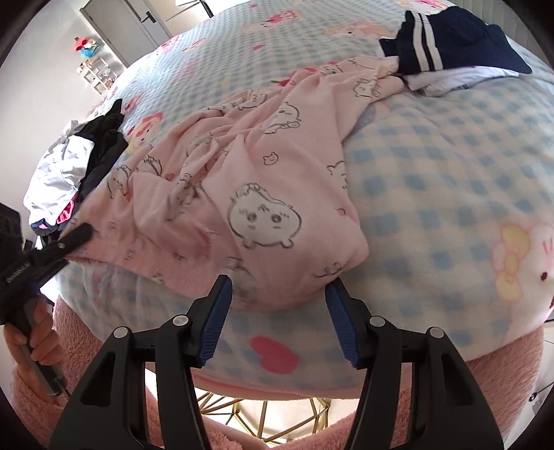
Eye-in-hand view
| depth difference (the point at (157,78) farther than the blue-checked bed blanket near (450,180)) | 43.4 centimetres |
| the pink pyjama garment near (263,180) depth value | 12.6 centimetres |
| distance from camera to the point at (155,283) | 18.7 centimetres |
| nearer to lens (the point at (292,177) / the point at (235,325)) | the point at (292,177) |
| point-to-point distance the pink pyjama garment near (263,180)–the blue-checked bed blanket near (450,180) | 13.6 centimetres |
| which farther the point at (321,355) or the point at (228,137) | the point at (228,137) |
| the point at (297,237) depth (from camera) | 10.7 centimetres |
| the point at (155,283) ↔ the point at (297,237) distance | 16.4 centimetres |
